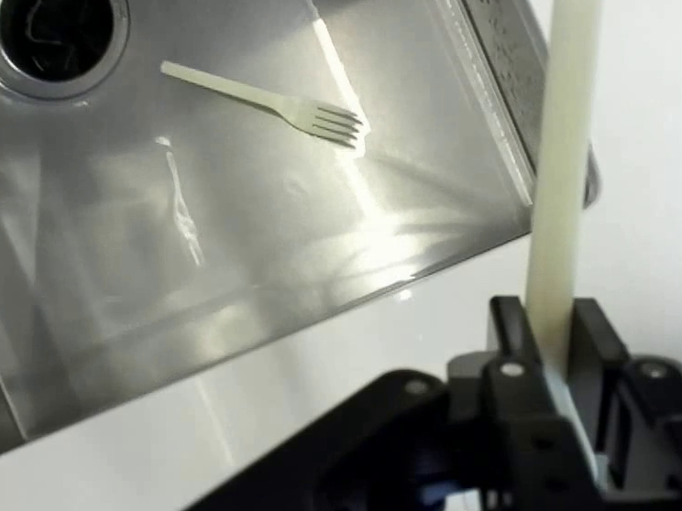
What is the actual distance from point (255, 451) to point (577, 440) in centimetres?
25.2

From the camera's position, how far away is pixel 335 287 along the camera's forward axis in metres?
0.497

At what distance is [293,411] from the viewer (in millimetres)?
323

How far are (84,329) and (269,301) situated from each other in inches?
5.44

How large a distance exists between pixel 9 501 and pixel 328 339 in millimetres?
173

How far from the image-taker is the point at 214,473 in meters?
0.328

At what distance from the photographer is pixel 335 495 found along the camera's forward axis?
0.311ft

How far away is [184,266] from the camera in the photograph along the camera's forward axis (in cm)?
51.2

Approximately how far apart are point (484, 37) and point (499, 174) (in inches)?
3.74

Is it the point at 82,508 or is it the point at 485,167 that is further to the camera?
the point at 485,167

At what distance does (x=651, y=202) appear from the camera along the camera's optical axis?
0.303 metres

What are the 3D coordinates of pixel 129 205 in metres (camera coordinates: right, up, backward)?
(-0.153, 0.036, -0.518)

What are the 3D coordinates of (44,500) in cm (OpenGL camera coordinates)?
(-14.1, -11.9, -33.8)

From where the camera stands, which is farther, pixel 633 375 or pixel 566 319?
pixel 566 319

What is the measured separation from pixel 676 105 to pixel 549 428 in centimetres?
25.9

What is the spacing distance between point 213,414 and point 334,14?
12.02 inches

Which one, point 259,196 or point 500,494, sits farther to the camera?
point 259,196

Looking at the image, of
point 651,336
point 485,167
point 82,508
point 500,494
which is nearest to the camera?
point 500,494

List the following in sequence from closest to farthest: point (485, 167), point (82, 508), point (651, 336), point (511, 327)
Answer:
point (511, 327), point (651, 336), point (82, 508), point (485, 167)

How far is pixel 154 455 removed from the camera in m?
0.331

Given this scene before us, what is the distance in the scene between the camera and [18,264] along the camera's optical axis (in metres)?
0.526

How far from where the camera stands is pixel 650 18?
0.305 metres

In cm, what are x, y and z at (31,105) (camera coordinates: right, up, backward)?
(-22.4, 10.9, -52.9)
